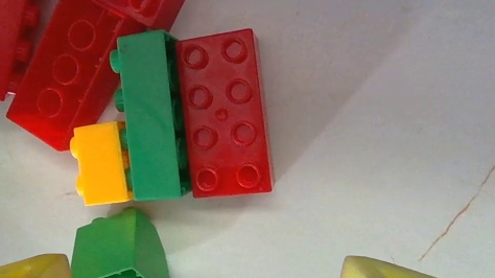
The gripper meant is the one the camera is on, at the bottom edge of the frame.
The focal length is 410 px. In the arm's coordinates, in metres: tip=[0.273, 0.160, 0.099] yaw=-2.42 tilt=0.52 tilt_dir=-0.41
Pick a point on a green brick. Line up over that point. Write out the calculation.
Green brick: pixel (143, 58)
Where the gripper would land: (252, 206)
Gap right in the image ≈ -0.037 m
Gap up in the image ≈ 0.059 m
Image right, in the arm's axes = (cos(yaw), sin(yaw)) = (cos(-2.42), sin(-2.42)) = (-0.751, -0.661)
Image up, in the arm's axes = (-sin(yaw), cos(yaw)) = (0.661, -0.751)
Move = gap right · image right + gap up · image up = -0.037 · (-0.751, -0.661) + 0.059 · (0.661, -0.751) = (0.067, -0.020) m
New position = tip + move = (0.273, 0.160) + (0.067, -0.020) = (0.340, 0.140) m
Length of the move = √(0.067² + (-0.020)²) = 0.070 m
Lined up already (within 0.02 m)? 0.070 ≥ 0.02, so no
